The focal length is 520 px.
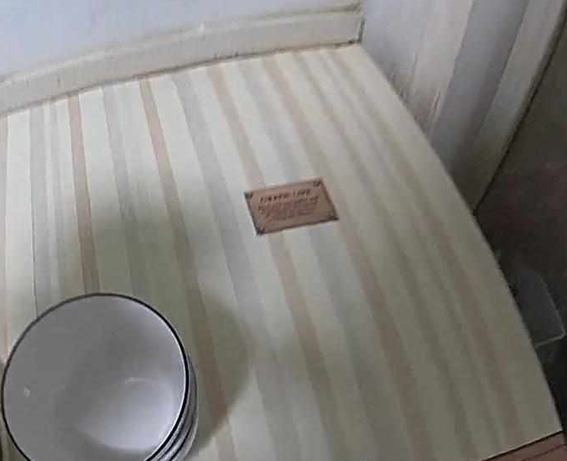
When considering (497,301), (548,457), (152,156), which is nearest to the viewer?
(548,457)

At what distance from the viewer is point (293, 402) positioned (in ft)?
1.214

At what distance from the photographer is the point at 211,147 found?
0.511 meters

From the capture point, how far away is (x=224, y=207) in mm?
468

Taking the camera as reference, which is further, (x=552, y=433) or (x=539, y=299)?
(x=539, y=299)

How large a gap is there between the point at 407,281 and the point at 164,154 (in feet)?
0.847

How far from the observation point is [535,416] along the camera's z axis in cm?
37.5

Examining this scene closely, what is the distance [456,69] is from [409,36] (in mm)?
88

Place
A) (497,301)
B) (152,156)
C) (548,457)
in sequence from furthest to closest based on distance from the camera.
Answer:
(152,156) → (497,301) → (548,457)

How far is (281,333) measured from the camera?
1.317 ft

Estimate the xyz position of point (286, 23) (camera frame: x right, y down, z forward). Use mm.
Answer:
(14, -243, 581)

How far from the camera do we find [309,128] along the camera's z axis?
53.5cm

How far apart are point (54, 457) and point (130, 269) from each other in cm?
18.7

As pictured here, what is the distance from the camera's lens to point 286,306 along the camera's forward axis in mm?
416

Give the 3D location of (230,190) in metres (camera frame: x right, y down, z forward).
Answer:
(-0.048, -0.037, 0.481)

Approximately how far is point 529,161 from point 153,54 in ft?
1.430

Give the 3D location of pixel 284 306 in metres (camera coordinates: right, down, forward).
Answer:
(0.001, 0.061, 0.415)

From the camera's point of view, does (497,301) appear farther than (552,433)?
Yes

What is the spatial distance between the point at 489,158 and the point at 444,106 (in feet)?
0.275

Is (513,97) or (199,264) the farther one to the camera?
(513,97)

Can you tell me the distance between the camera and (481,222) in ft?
2.142

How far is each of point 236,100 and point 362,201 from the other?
0.179 meters

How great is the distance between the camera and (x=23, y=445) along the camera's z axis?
24.5 centimetres
